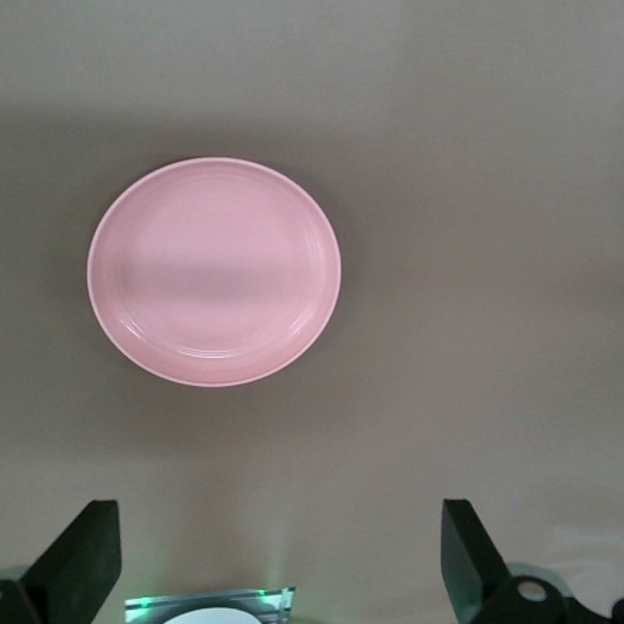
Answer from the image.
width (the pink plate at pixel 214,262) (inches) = 7.8
